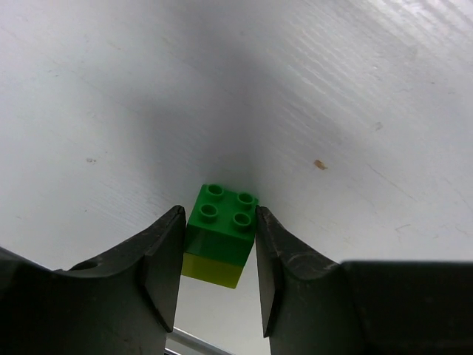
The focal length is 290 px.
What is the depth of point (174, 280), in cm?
12.3
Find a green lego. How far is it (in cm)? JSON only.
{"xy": [222, 220], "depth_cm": 13.9}
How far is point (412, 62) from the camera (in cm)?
10.5
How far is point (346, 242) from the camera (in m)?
0.164
